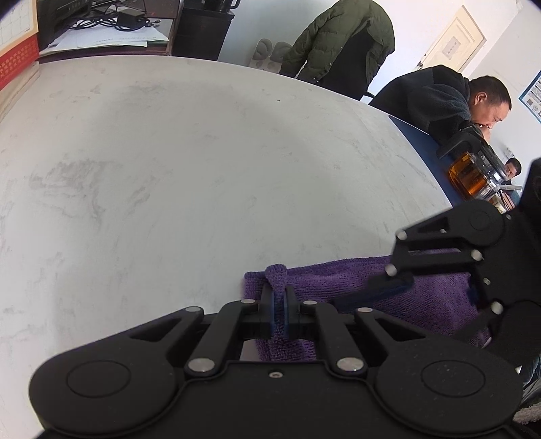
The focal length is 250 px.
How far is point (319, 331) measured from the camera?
0.270 feet

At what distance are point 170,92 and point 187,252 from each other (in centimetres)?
22.9

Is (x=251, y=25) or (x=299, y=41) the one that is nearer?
(x=299, y=41)

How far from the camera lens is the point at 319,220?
24.3 centimetres

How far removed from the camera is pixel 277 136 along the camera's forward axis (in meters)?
0.295

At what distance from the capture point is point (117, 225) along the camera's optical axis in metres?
0.161

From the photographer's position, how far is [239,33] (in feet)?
4.562

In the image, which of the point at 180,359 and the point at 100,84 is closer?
the point at 180,359

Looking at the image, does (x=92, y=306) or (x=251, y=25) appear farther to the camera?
(x=251, y=25)

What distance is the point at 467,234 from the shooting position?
0.143m

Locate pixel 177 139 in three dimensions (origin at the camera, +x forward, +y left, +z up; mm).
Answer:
(230, 101, 93)

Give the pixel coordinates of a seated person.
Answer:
(439, 101)

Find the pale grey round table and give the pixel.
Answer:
(169, 169)

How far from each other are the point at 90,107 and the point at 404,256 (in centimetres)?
34.8

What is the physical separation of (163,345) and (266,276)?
0.106 m

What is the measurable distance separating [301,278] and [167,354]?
0.400 feet

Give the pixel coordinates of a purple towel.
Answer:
[423,297]

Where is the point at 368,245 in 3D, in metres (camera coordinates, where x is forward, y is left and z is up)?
(0.253, -0.094, -0.014)

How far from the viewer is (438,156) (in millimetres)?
499

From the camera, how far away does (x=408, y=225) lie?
310 mm
